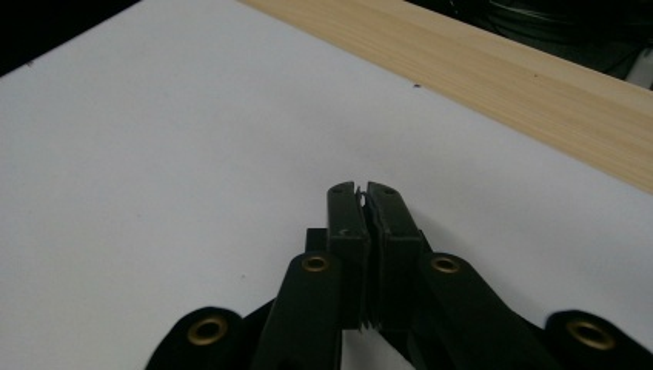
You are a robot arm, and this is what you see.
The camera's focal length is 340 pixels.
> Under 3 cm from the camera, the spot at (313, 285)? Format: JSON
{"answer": false}
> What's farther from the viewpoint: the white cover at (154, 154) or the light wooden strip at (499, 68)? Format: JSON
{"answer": "light wooden strip"}
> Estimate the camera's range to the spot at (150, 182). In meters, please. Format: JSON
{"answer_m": 0.153}
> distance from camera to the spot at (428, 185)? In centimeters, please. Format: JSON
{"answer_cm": 14.4}
